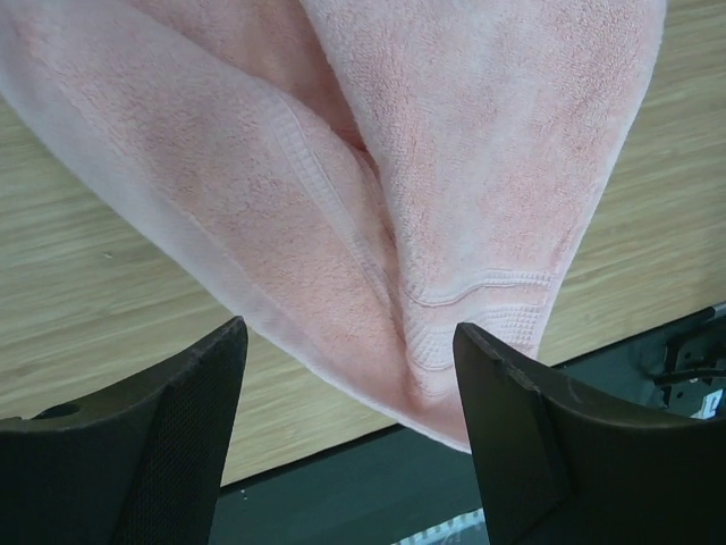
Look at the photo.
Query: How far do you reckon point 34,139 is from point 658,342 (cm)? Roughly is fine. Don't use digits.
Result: forty centimetres
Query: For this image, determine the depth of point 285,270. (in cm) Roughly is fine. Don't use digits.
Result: twenty-one centimetres
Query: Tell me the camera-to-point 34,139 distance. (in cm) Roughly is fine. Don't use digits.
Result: seventeen centimetres
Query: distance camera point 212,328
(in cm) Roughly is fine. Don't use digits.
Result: twenty-two centimetres
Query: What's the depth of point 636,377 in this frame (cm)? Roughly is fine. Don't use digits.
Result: thirty-four centimetres
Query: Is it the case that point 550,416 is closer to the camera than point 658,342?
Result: yes
